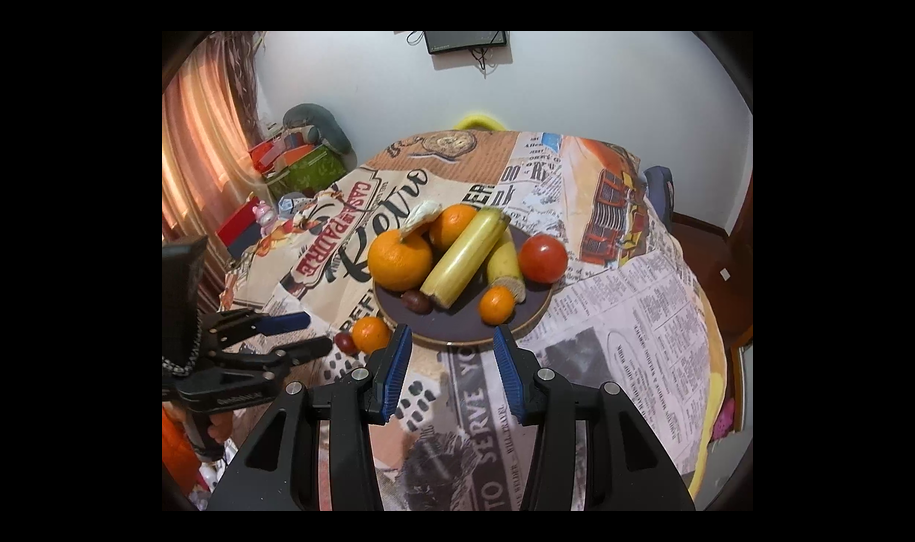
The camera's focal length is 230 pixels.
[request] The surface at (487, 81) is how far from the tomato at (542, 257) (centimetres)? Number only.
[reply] 118.6
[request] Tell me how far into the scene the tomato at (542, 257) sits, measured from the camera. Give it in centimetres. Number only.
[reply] 19.6
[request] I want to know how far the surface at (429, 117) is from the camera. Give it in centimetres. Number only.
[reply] 108.6
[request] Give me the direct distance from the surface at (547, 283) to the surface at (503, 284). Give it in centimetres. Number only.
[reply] 4.5
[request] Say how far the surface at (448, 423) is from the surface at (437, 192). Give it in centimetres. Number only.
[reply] 36.1
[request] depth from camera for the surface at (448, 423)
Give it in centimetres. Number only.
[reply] 15.3
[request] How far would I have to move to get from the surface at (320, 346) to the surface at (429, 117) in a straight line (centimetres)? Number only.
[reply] 134.5
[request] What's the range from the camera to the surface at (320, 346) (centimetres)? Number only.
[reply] 15.6
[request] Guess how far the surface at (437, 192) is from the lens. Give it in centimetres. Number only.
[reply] 39.6
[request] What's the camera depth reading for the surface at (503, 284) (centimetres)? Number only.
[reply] 20.4
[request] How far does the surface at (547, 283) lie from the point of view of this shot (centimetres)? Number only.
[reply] 20.6
